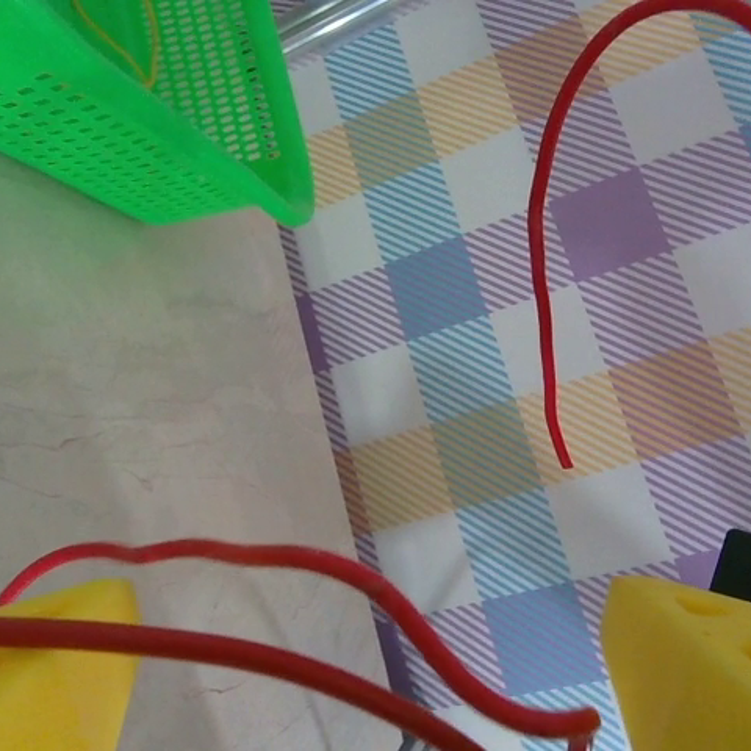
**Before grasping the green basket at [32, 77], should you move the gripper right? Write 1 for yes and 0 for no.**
0

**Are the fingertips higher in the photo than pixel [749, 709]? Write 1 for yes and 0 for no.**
1

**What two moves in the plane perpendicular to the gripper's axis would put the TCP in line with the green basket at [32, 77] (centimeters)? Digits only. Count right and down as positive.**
[-11.8, -7.3]

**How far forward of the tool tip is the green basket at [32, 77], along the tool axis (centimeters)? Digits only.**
17.1

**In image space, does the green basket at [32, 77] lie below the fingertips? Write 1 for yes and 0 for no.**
0

